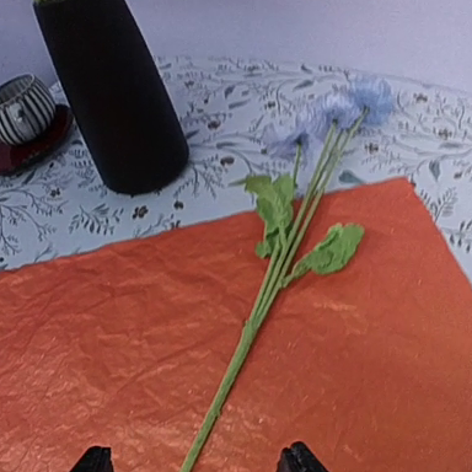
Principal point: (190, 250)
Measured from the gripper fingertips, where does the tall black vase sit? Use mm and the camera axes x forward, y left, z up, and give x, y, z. [230, 72, 205]
